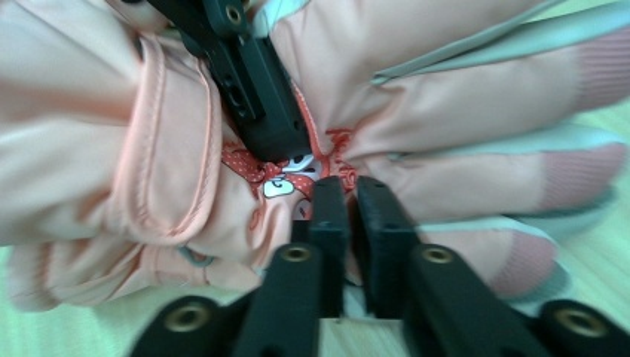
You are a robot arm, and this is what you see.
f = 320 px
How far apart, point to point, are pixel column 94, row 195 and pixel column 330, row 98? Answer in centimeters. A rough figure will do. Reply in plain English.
That's roughly 7 centimetres.

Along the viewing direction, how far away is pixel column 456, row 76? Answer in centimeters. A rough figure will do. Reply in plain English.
Maybe 9 centimetres.

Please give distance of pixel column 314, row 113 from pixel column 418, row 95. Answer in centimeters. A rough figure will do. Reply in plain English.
That's roughly 3 centimetres.

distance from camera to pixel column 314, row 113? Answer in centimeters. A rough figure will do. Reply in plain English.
Approximately 10 centimetres.

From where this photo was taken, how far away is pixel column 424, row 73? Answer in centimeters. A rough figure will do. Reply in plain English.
9 centimetres from the camera.

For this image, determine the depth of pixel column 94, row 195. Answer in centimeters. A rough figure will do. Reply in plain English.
That's 9 centimetres.

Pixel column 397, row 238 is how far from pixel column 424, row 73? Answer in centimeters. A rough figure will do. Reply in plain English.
The distance is about 5 centimetres.

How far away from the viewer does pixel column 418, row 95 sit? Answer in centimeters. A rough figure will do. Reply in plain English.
9 centimetres from the camera.

